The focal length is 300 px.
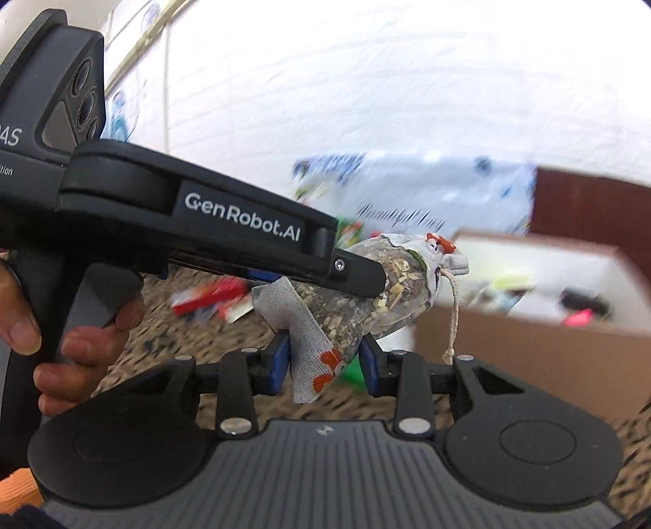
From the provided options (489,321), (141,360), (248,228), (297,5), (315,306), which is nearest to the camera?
(248,228)

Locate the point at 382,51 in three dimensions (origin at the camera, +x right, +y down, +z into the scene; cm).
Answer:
(10.8, -42.3, 48.1)

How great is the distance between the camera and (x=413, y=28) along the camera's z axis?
0.433 m

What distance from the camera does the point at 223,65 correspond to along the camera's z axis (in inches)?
26.42

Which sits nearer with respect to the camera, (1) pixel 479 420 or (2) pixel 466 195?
(1) pixel 479 420

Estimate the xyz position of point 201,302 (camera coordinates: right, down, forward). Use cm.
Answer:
(-22.0, 6.4, 49.9)

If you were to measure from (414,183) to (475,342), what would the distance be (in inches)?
13.53

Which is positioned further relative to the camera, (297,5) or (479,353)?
(297,5)

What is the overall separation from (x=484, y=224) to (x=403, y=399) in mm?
487

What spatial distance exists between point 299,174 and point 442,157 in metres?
0.310

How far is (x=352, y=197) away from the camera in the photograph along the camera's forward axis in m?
0.594

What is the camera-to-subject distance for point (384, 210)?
570 millimetres

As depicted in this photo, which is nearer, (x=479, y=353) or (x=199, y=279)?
(x=479, y=353)

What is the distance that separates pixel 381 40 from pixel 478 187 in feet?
1.141

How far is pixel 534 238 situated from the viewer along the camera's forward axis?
41.3cm

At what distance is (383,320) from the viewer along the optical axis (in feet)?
0.432

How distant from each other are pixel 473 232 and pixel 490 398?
0.463 meters

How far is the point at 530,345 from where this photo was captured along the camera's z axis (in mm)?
225

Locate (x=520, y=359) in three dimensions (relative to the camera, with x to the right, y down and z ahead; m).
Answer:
(0.182, 0.088, 0.235)

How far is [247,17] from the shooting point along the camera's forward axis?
585 millimetres

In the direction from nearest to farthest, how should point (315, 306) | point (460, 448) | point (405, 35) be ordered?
point (460, 448) → point (315, 306) → point (405, 35)

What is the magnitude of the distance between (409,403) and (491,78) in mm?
568

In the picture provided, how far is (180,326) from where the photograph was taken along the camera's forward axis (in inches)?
18.56
